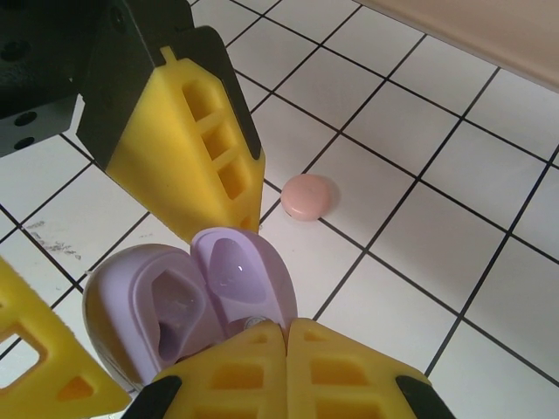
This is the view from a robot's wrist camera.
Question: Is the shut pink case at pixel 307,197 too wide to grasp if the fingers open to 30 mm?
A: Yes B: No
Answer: A

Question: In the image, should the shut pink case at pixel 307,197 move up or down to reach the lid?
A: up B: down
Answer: B

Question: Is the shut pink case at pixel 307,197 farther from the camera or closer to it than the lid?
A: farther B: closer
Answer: A

